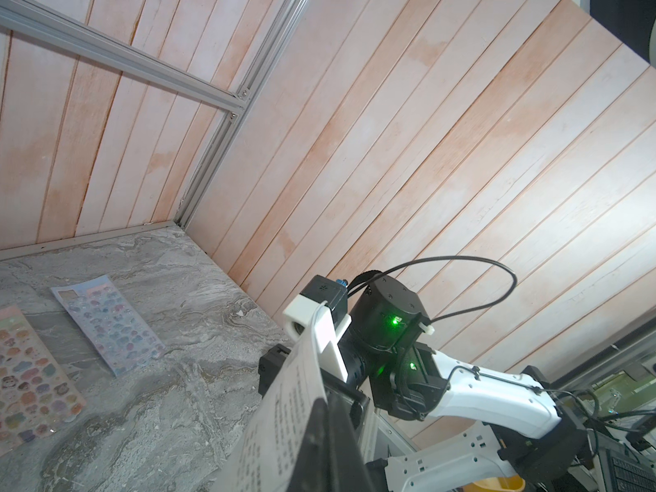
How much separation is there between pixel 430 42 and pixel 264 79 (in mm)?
391

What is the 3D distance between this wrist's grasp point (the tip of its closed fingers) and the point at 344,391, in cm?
15.1

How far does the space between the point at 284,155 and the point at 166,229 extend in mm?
373

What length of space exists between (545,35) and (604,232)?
39.1cm

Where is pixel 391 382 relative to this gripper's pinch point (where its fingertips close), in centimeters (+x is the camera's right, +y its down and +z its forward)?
(6.8, 8.5, 19.9)

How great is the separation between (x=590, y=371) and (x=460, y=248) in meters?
0.356

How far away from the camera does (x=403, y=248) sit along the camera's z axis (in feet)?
2.318

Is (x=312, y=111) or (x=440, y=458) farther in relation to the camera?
(x=312, y=111)

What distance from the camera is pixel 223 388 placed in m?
0.547

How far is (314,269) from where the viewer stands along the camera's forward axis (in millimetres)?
785

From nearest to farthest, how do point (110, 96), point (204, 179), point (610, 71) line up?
point (110, 96)
point (610, 71)
point (204, 179)

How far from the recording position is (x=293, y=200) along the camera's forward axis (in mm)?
756

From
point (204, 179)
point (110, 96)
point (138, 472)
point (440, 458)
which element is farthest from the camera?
point (204, 179)

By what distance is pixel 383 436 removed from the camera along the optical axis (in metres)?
0.727

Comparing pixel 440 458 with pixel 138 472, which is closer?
pixel 138 472

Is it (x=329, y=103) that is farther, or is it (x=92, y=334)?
(x=329, y=103)

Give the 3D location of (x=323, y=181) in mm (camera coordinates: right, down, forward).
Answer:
(-12, -157, 724)

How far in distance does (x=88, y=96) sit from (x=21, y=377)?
0.408 metres

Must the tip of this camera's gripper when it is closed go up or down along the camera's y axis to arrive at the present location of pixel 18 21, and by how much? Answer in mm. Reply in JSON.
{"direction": "up", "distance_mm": 285}

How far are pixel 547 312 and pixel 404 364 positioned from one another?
0.558 m

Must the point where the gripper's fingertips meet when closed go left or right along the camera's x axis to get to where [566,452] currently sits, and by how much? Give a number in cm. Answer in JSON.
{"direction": "right", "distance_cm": 31.5}

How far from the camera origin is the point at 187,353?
550 mm

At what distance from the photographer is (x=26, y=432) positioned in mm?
343

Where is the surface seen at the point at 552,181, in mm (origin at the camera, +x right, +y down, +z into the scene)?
(477, -128, 588)

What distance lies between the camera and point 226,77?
2.107 ft

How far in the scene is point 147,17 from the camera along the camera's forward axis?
1.473ft

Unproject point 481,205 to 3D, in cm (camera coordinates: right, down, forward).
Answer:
(35.3, -8.7, 63.7)
